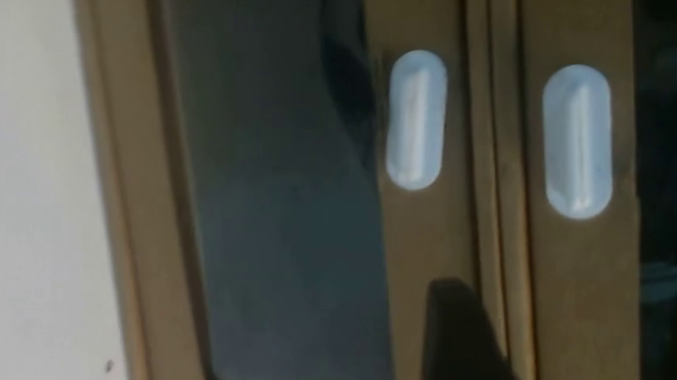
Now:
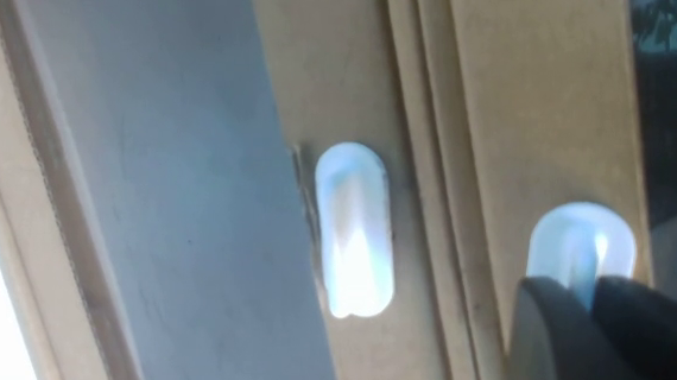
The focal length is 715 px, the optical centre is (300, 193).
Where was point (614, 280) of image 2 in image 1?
moved
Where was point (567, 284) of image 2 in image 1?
moved
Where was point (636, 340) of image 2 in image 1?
on the gripper
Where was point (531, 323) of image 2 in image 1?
on the gripper
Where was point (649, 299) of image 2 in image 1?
on the gripper
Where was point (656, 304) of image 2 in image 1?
on the gripper
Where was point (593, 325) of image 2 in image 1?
on the gripper
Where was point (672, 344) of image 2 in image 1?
on the gripper
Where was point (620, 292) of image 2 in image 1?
on the gripper
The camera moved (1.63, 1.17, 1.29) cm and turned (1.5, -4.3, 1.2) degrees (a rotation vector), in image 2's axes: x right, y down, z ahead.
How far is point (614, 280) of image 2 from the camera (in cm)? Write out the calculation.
Match in image 1: it moved, so can't triangulate
Depth by eye: about 11.2 cm
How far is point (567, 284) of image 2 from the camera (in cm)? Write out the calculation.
Match in image 1: it moved, so can't triangulate
Depth by eye: about 11.4 cm
